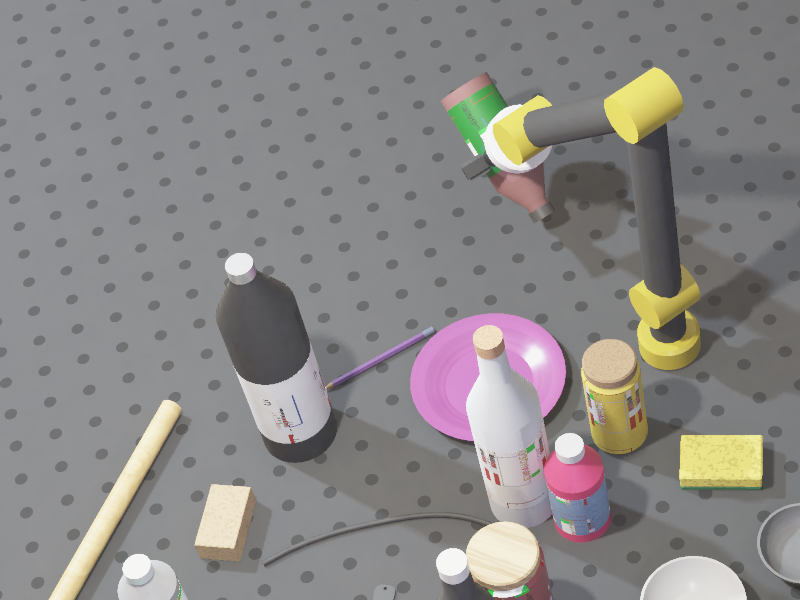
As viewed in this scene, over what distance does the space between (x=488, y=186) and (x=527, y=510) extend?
1.647 feet

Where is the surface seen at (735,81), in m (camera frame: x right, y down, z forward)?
(0.425, -0.277, 2.583)

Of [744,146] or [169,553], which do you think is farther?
[744,146]

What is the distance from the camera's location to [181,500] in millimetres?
2331

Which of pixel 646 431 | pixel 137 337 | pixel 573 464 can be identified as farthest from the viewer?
pixel 137 337

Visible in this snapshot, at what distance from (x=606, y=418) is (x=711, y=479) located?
131 mm

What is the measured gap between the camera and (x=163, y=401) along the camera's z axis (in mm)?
2394

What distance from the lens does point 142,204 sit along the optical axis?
2.624 metres

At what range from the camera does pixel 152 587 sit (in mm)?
2131

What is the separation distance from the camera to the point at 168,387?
2.435 m

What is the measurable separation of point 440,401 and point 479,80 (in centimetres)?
38.7

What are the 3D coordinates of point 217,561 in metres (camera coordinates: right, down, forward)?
(-0.203, 0.291, 2.273)

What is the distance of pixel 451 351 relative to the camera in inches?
93.90

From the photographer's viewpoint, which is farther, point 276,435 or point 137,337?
point 137,337

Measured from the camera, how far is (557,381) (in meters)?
2.325

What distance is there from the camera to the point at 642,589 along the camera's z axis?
2123mm

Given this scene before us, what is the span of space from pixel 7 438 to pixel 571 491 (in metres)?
0.712
